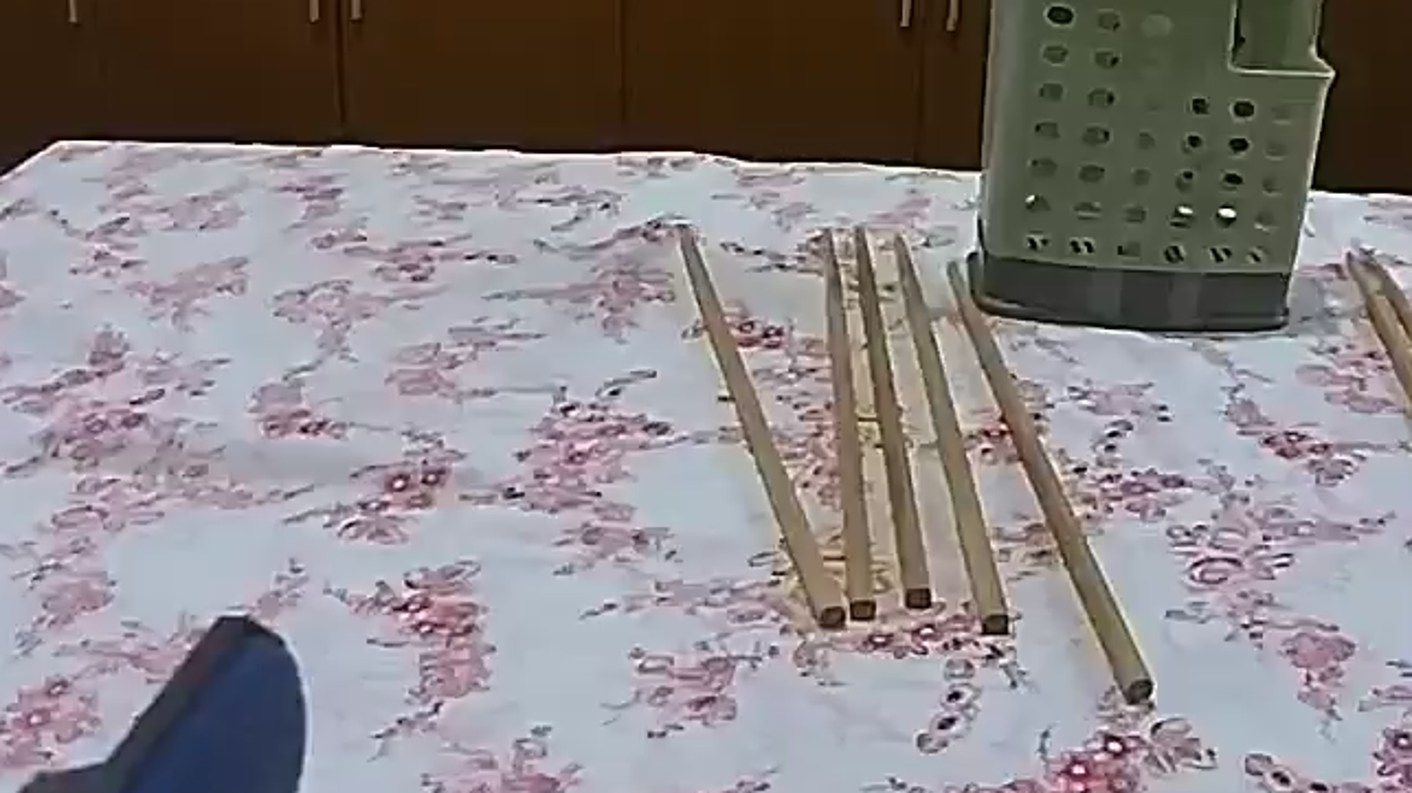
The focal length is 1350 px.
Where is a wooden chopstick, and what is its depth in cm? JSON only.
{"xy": [1015, 414], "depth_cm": 44.1}
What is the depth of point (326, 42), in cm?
165.8
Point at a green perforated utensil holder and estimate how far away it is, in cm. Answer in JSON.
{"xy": [1151, 66], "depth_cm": 48.5}
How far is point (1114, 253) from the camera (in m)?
0.51
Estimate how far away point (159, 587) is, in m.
0.32
